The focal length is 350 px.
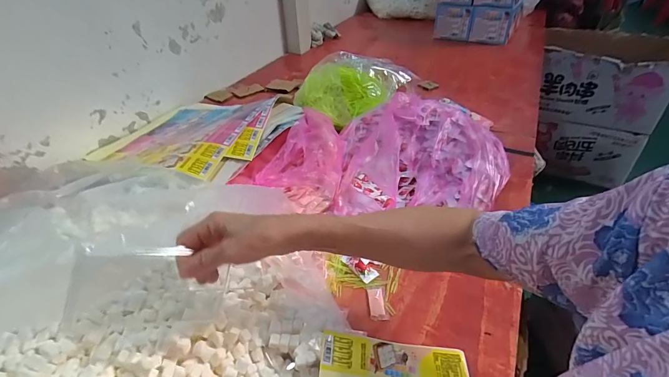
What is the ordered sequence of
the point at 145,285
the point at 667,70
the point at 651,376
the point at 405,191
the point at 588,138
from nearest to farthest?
the point at 651,376
the point at 145,285
the point at 405,191
the point at 667,70
the point at 588,138

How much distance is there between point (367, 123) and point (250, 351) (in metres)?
0.484

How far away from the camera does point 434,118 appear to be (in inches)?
28.90

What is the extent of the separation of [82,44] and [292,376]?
0.813 m

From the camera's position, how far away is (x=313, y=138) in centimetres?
67.3

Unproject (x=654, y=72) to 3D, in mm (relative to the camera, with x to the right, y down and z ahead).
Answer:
(1303, -472, 1429)

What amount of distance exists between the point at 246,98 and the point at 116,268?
2.380 feet

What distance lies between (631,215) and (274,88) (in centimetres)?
101.9

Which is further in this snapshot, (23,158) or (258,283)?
(23,158)

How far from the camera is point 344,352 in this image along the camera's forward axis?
1.324ft

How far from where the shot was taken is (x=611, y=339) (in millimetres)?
254

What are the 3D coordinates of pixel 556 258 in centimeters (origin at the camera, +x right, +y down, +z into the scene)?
(17.9, 5.6, 28.3)

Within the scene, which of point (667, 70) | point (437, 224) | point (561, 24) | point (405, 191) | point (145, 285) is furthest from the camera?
point (561, 24)

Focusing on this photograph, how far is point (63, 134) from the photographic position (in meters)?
0.773

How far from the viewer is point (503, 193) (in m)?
0.672

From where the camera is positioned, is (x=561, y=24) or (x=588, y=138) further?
(x=561, y=24)

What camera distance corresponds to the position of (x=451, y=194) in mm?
601

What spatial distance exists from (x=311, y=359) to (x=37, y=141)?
740 millimetres

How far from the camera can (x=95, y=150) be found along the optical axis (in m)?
0.843

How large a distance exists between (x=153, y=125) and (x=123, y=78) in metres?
0.141

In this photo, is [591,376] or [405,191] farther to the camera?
[405,191]

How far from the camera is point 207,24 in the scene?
105.5cm

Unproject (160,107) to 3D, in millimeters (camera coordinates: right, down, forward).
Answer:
(-482, -225, 969)
